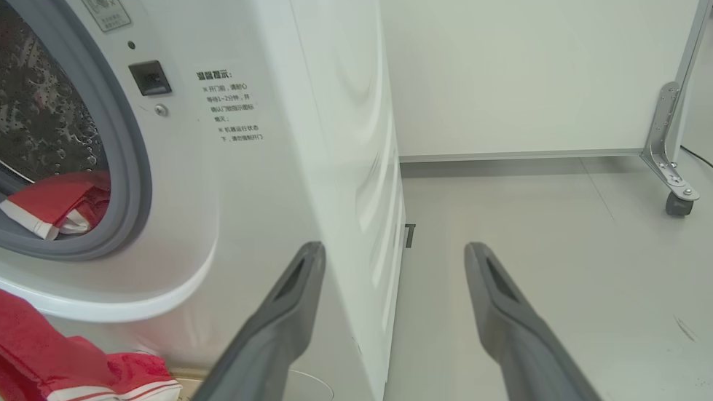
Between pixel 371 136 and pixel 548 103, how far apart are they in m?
0.553

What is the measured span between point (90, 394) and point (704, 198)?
1108mm

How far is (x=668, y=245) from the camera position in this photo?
2.110 feet

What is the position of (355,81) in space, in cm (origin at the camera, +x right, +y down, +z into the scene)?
(0.0, -12.7, 39.2)

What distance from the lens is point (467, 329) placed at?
570 mm

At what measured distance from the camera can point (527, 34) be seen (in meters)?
0.728

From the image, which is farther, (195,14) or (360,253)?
(360,253)

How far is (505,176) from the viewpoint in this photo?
929 millimetres

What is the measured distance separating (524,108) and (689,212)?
40.8cm

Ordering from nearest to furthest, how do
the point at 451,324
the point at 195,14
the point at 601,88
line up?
the point at 195,14, the point at 451,324, the point at 601,88

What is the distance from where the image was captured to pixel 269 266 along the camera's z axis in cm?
31.3

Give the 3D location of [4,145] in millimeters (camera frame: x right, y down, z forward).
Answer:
(-429, -67, 448)

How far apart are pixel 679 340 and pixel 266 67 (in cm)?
67.1

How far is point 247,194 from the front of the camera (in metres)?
0.268

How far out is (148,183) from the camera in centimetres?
30.3

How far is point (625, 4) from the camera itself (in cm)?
66.2

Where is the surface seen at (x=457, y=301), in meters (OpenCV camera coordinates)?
(0.181, 0.182, 0.621)

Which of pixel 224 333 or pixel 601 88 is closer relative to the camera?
pixel 224 333

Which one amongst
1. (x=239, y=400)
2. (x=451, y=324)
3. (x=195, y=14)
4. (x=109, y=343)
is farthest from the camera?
(x=451, y=324)

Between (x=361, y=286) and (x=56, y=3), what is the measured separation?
0.327m

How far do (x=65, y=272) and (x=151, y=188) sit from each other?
0.197 meters

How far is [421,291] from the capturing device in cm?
65.5
